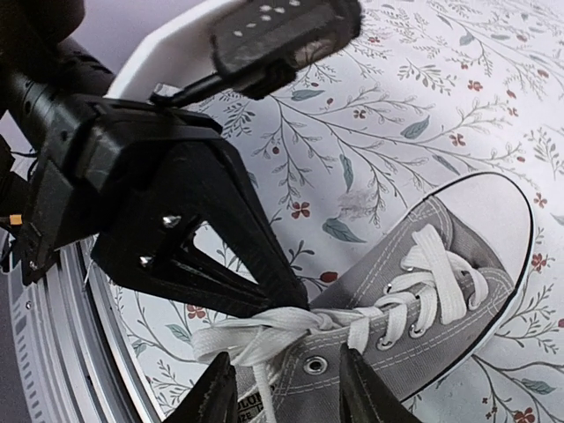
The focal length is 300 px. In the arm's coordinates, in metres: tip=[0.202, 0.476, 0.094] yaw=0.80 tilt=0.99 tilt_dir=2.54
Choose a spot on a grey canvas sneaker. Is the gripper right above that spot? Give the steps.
Grey canvas sneaker: at (435, 288)
Where the gripper would land: (300, 364)
Gap right in the image ~ 0.061 m
Gap up in the image ~ 0.027 m
Image right, in the arm's axes = (cos(yaw), sin(yaw)) = (cos(0.80), sin(0.80)) = (0.697, 0.717)
Image up, in the arm's axes = (-sin(yaw), cos(yaw)) = (-0.717, 0.697)
Move = gap right * image right + gap up * image up = 0.061 * (0.697, 0.717) + 0.027 * (-0.717, 0.697) = (0.023, 0.063) m
Target = tip + move = (0.202, 0.476) + (0.023, 0.063) = (0.225, 0.539) m
Distance to move = sqrt(0.023**2 + 0.063**2) = 0.067 m
Lined up (within 0.02 m)? 0.067 >= 0.02, so no
